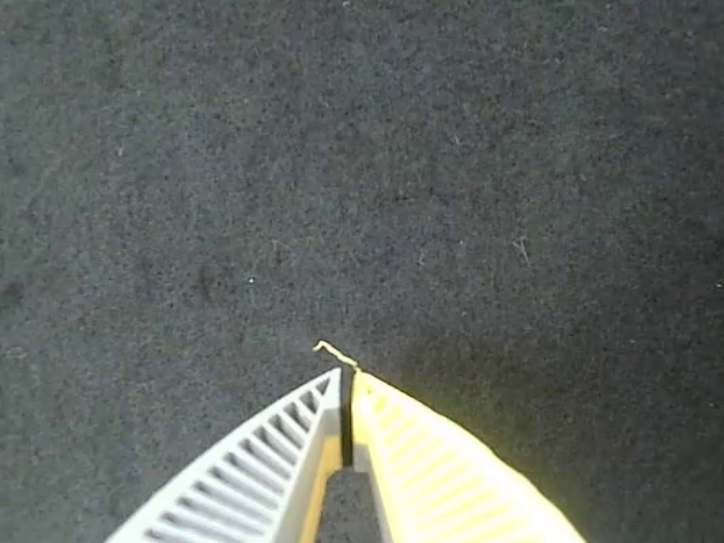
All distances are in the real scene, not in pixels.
range point 317,105 to point 589,237: 78 millimeters
more remote of point 317,105 and point 392,501: point 317,105
point 417,385 z-depth: 147 millimeters
